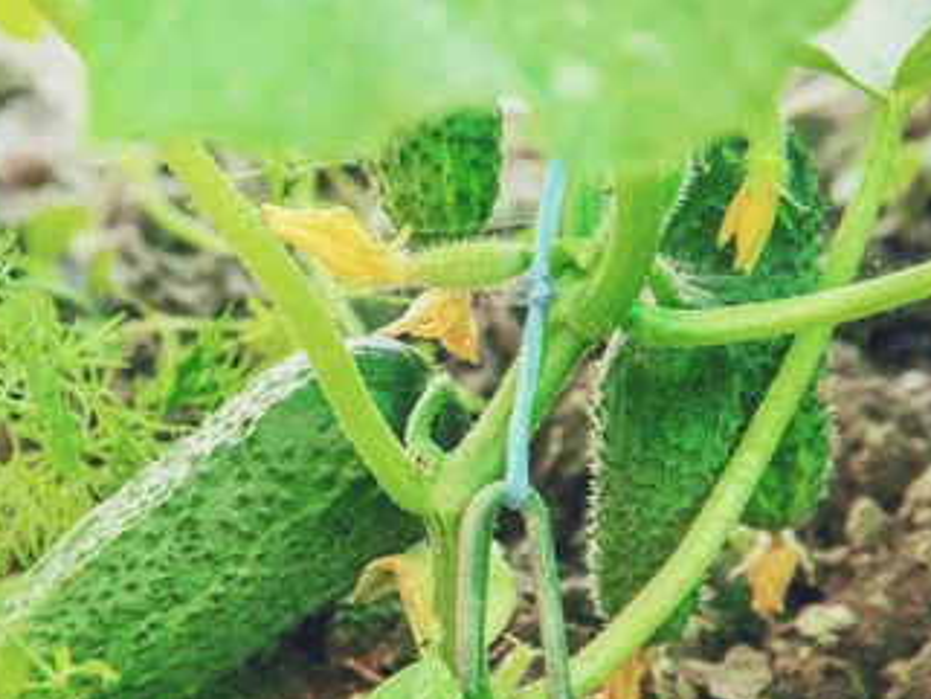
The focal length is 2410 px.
Prompt: camera to the cucumber at (706, 393) distance pls
Report lengths in centimetres.
Response: 52.7

Prompt: Please determine how far apart the point at (796, 221) and the large green cucumber at (207, 555) are. Report lengths in centimetres.
Response: 15.1

Prompt: Seen from the camera, which is farther off, the point at (323, 108) or the green stem at (746, 453)?
Response: green stem at (746, 453)

Prompt: Tell me if the large green cucumber at (207, 555) is beyond 80 centimetres from the camera.
Response: No.

Prompt: How far is the green stem at (746, 453) away from the cucumber at (706, 393), in centimetres?
Response: 1.9

Prompt: Less than 40 centimetres between the lens and the blue plastic tie?
Response: No.

